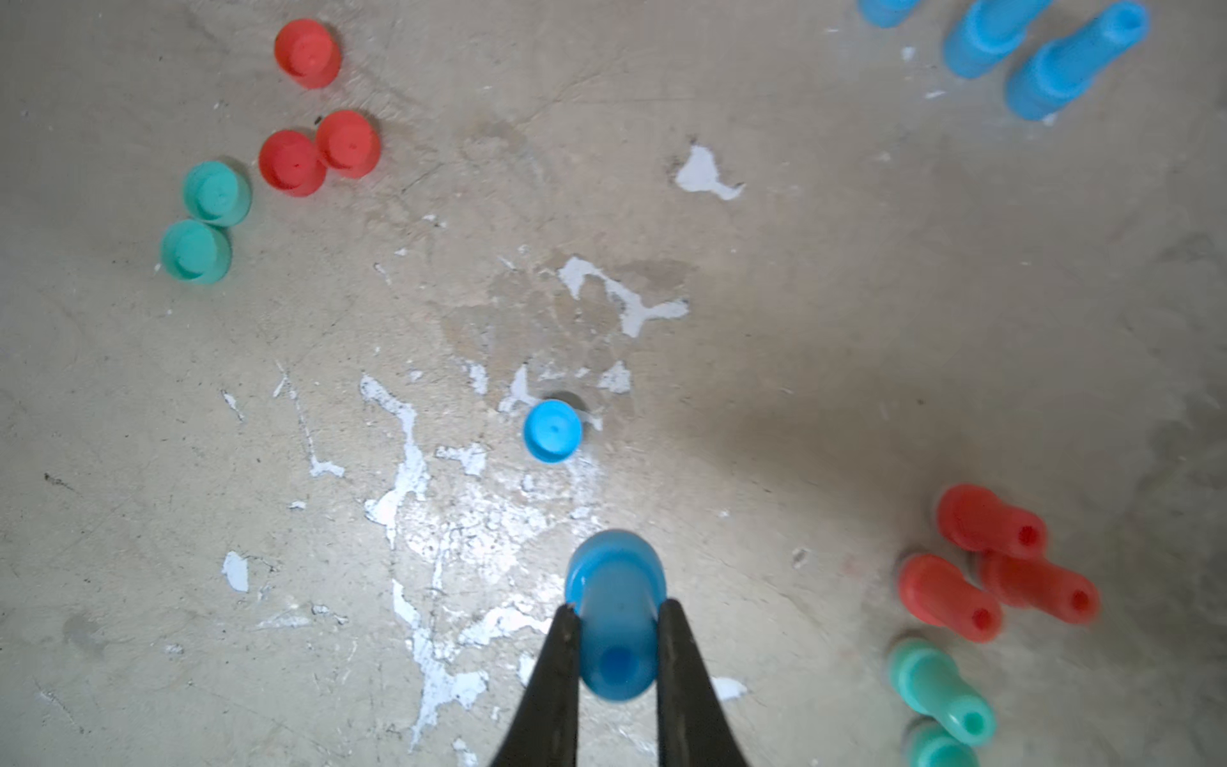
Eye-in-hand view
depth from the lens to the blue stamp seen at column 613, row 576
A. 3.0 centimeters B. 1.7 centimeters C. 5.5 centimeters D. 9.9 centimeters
D
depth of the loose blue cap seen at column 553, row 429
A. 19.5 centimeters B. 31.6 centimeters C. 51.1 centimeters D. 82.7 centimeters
A
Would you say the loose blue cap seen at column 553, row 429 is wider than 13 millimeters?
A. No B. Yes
B
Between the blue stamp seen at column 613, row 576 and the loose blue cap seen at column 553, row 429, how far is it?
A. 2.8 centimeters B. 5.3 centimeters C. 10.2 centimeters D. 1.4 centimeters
C
